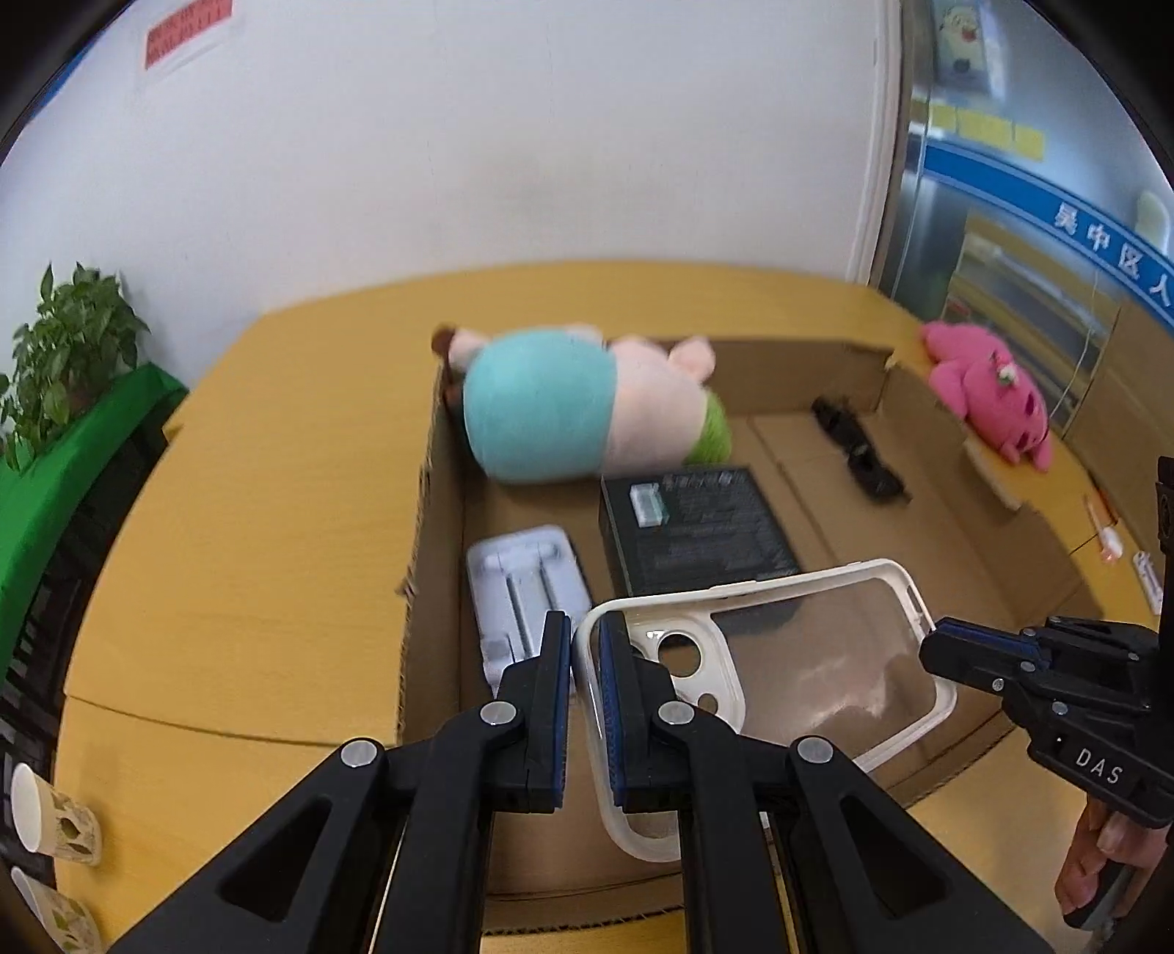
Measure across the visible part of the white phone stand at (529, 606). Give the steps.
Physical span ≈ 6.5 cm
Opposite edges: (476, 617), (588, 594)
Apparent span = sqrt((588 - 476)^2 + (617 - 594)^2) = 114 px
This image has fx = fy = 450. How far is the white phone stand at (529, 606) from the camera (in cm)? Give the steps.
Depth = focal length * physical span / apparent span = 450 * 6.5 / 114 = 25.7 cm
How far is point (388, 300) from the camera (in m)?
0.661
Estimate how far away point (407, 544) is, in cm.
30.6
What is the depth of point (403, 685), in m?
0.149
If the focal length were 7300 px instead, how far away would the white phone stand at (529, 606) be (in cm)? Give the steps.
Depth = focal length * physical span / apparent span = 7300 * 6.5 / 114 = 416.2 cm
